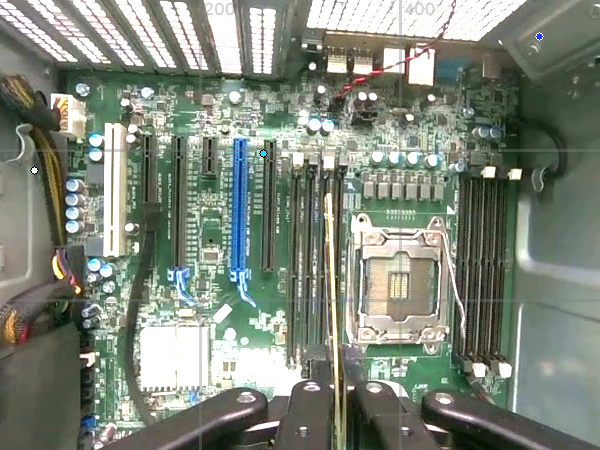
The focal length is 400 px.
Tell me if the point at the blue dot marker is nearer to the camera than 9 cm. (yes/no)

No.

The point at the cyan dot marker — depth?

28.4 cm.

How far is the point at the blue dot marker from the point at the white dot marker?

30.5 cm.

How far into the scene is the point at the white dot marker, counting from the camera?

24.7 cm.

